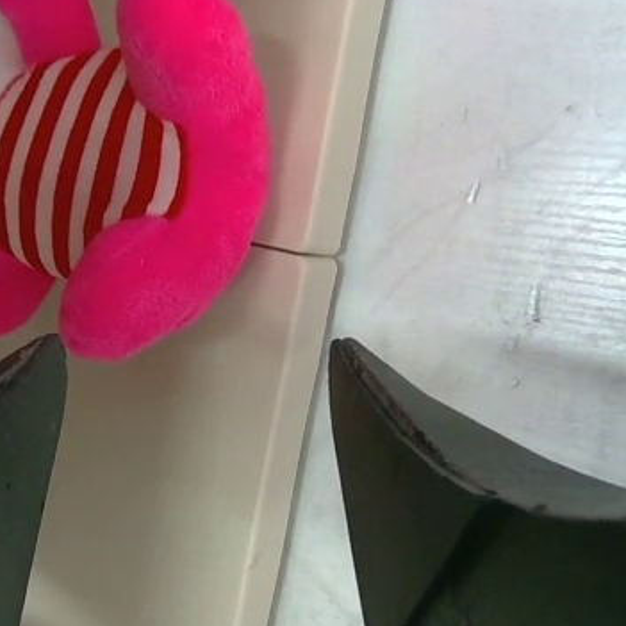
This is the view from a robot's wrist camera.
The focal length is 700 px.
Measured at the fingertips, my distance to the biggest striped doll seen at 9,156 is 10.3cm.
